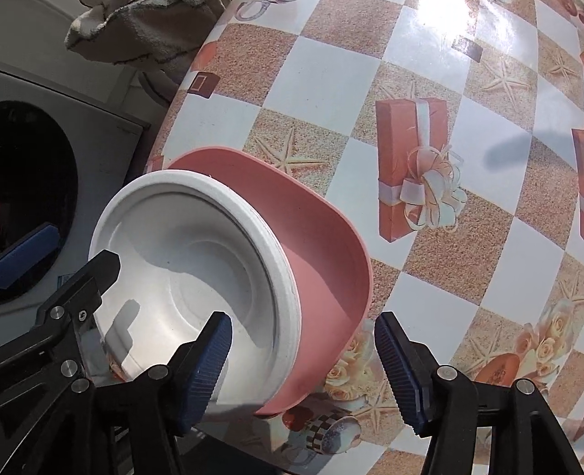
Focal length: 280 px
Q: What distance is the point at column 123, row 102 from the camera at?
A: About 81.7cm from the camera.
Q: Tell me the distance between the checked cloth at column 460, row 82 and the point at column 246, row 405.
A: About 23.7cm apart.
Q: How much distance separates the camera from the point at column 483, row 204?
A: Roughly 15.1cm from the viewpoint.
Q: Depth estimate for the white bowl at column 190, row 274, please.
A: Looks like 16.7cm.
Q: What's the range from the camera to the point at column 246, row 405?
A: Close to 11.6cm.
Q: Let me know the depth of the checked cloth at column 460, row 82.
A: Roughly 15.0cm from the viewpoint.
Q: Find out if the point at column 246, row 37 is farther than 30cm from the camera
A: No
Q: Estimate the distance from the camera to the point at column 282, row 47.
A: 17.1cm, roughly.
